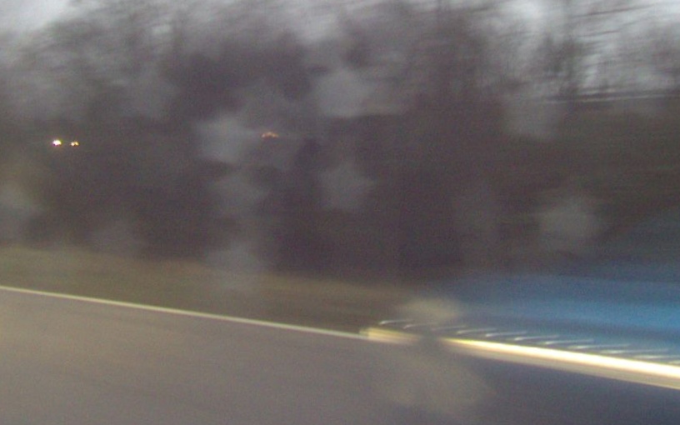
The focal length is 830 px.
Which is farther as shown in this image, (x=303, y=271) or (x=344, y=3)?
(x=344, y=3)

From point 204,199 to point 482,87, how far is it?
20.7 ft

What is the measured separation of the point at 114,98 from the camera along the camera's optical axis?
18.4 meters

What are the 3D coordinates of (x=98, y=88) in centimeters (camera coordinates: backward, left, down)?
(-1936, 575, -286)

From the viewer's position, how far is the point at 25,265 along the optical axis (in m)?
14.2

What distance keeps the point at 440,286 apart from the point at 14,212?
12.7 metres

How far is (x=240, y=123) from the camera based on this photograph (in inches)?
632

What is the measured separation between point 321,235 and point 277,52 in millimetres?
5248

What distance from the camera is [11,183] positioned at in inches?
826

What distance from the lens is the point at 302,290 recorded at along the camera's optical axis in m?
11.3

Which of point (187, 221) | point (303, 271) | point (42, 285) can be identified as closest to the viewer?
point (42, 285)

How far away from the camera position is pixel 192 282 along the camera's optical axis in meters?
11.6

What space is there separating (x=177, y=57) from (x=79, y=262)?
5.51m

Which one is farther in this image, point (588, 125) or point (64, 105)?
point (64, 105)

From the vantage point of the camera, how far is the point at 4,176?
20540 mm

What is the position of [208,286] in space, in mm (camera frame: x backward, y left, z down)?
(-10830, 1726, 929)

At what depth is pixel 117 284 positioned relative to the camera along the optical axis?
36.3 ft

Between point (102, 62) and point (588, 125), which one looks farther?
point (102, 62)

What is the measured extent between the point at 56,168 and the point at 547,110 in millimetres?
13615

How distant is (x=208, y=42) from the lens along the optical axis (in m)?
16.3

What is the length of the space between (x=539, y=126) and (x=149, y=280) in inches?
243

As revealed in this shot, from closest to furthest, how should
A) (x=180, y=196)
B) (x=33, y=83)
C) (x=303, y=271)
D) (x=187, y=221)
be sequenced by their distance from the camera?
(x=303, y=271), (x=187, y=221), (x=180, y=196), (x=33, y=83)

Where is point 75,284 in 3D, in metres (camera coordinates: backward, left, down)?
(-11.00, 3.56, 0.94)
